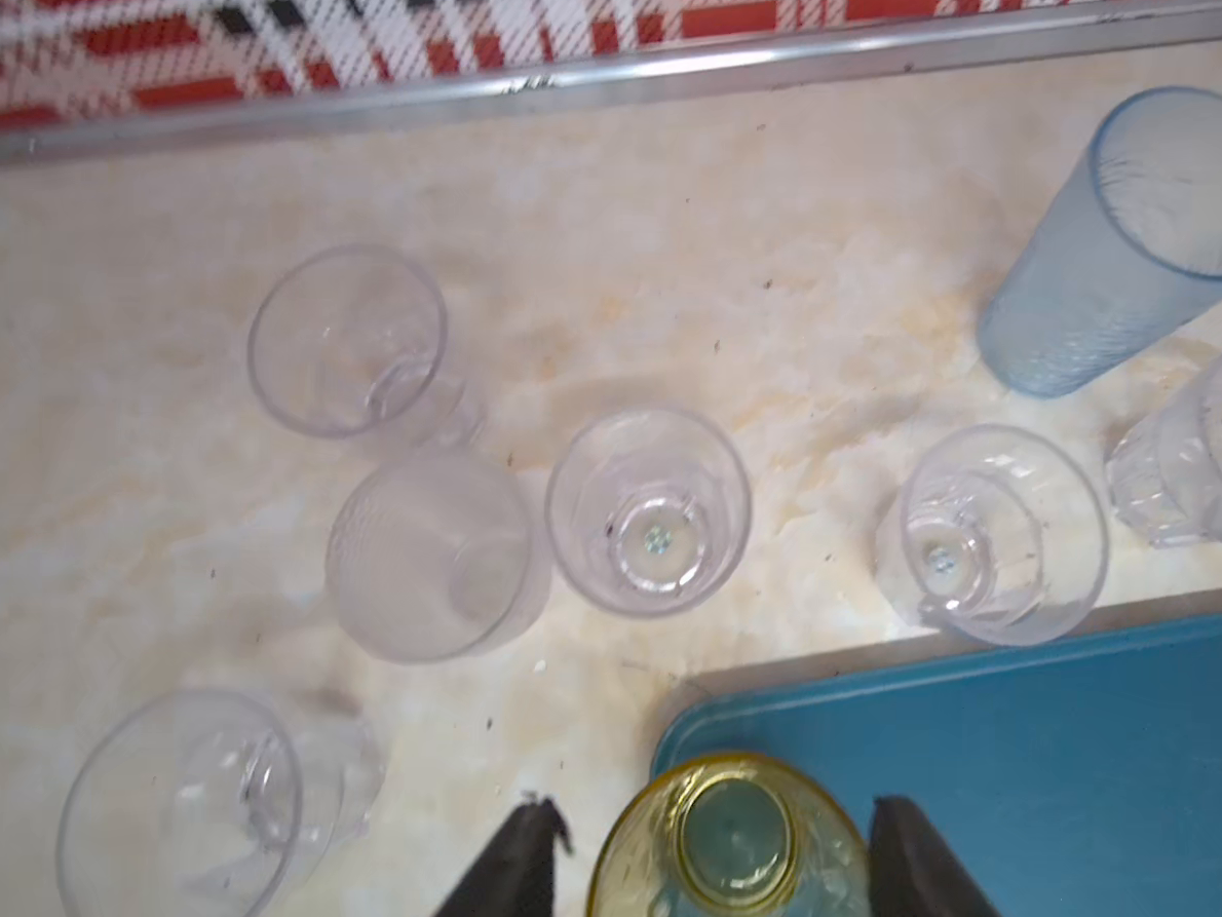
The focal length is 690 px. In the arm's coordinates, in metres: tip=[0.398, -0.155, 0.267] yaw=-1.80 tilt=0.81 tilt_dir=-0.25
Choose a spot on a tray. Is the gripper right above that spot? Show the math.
Tray: pixel (1195, 793)
Going straight down, the gripper lands at: (703, 770)
Offset right in the picture ~ 0.238 m
Offset up in the picture ~ -0.020 m
Picture right, in the arm's axes = (cos(yaw), sin(yaw)) = (cos(-1.80), sin(-1.80)) = (-0.227, -0.974)
Picture up, in the arm's axes = (-sin(yaw), cos(yaw)) = (0.974, -0.227)
Move = offset right * picture right + offset up * picture up = 0.238 * (-0.227, -0.974) + (-0.020) * (0.974, -0.227) = (-0.074, -0.227) m
Goal = tip + move = (0.398, -0.155) + (-0.074, -0.227) = (0.324, -0.382) m
Length of the move = sqrt((-0.074)**2 + (-0.227)**2) = 0.239 m
Lined up (within 0.02 m)? 0.239 >= 0.02, so no
